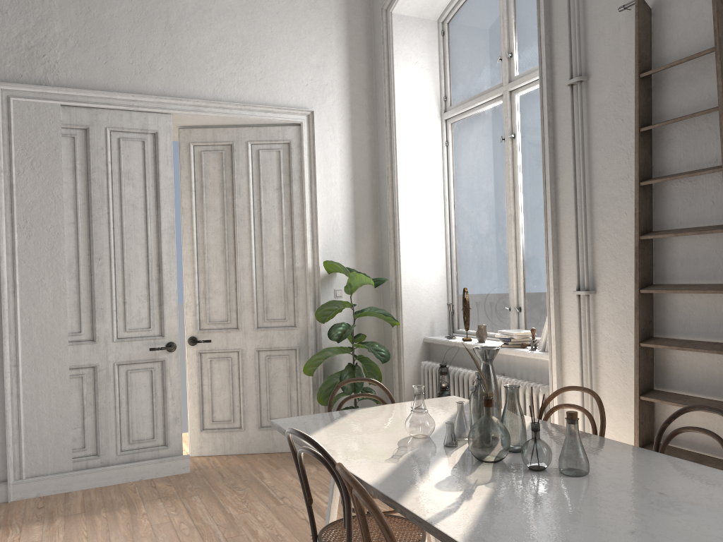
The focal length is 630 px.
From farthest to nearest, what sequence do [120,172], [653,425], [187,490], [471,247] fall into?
[471,247] → [120,172] → [187,490] → [653,425]

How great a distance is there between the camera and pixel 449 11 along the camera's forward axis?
17.7 feet

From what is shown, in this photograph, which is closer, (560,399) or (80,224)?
(560,399)

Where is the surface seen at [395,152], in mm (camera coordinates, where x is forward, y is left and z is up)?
(5350, -293, 1057)

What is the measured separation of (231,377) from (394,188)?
7.04 feet

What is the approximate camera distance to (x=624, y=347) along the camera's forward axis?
3220 millimetres

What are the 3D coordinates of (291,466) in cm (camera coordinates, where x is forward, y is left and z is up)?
(497, 55, -151)

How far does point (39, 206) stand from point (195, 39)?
5.83ft

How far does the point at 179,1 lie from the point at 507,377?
3.82 metres

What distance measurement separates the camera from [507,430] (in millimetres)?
2312

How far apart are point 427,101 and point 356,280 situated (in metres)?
1.74

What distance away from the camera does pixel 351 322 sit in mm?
5539

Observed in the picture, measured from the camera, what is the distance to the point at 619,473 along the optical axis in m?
2.14

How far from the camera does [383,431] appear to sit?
2.83 meters

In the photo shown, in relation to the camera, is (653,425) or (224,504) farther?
(224,504)

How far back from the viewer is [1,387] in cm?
438

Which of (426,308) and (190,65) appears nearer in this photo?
(190,65)

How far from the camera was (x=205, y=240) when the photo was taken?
535 cm

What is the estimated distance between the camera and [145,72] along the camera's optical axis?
4827mm

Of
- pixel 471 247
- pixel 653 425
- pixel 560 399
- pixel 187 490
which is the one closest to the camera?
pixel 653 425

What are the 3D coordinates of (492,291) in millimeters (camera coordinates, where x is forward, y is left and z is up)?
(5027, -1052, -118)

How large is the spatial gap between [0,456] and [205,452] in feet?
5.10

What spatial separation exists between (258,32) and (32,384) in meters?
3.25
